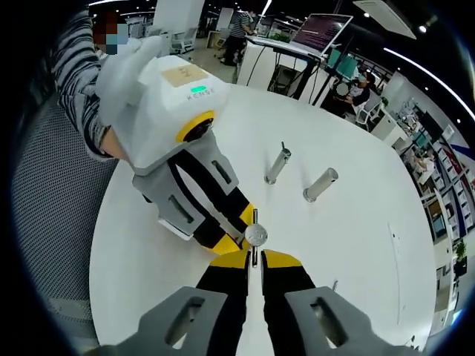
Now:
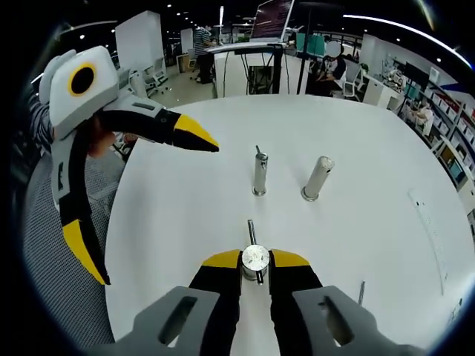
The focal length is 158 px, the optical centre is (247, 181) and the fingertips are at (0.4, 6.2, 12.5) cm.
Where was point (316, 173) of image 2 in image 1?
[321, 179]
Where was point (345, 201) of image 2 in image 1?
[336, 211]
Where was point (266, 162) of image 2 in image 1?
[288, 157]
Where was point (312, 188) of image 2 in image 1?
[314, 191]
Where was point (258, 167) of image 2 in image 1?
[279, 160]
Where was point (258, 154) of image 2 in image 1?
[284, 149]
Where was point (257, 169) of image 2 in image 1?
[278, 161]
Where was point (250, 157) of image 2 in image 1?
[271, 149]
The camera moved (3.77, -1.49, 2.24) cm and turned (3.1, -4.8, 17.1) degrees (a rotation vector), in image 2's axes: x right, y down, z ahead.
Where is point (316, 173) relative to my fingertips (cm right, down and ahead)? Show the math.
In image 1: (321, 179)
Lens distortion: too large to triangulate
Depth by eye ≈ 17.3 cm
Right of the camera ≈ 8.1 cm
Down from the camera ≈ -0.9 cm
From the fingertips = (right, down, depth) − fingertips = (8.1, -0.9, 17.3) − (0.4, 6.2, 12.5) = (7.7, -7.1, 4.8) cm
Between the fingers? no
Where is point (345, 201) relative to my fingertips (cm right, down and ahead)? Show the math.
In image 1: (336, 211)
Lens distortion: noticeable, but triangulation still works here
Corrected for the turn = (336, 211) rotated by (-3.1, 4.8, -17.1) degrees = (362, 190)
Shift in x = 362 − 345 = 17 px
Pixels from centre = 362 − 247 = 115 px
Depth = (focal length × move right − pixels from centre × move ahead) / shift = (158 × 3.77 − 115 × 2.24) / 17 = (595.66 − 257.6) / 17 = 338.06 / 17 = 19.9 cm
Right of the camera ≈ 14.4 cm
Down from the camera ≈ 3.0 cm
From the fingertips = (right, down, depth) − fingertips = (14.4, 3.0, 19.9) − (0.4, 6.2, 12.5) = (14.0, -3.2, 7.4) cm
Between the fingers? no
